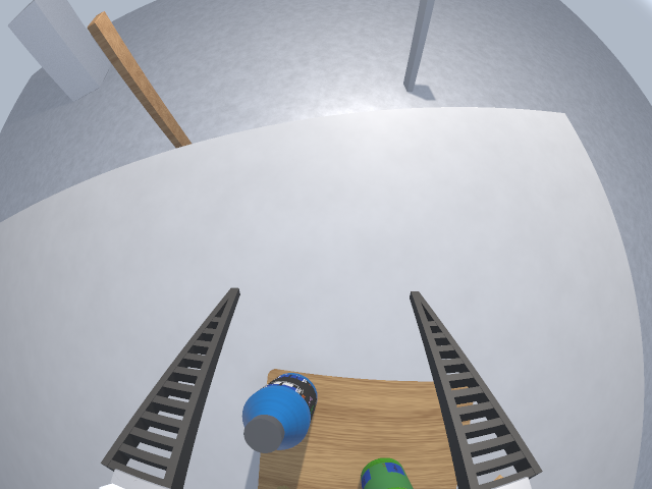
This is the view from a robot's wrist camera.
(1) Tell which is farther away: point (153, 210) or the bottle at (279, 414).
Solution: point (153, 210)
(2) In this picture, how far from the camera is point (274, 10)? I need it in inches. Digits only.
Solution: 77
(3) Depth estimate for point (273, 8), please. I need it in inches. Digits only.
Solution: 77
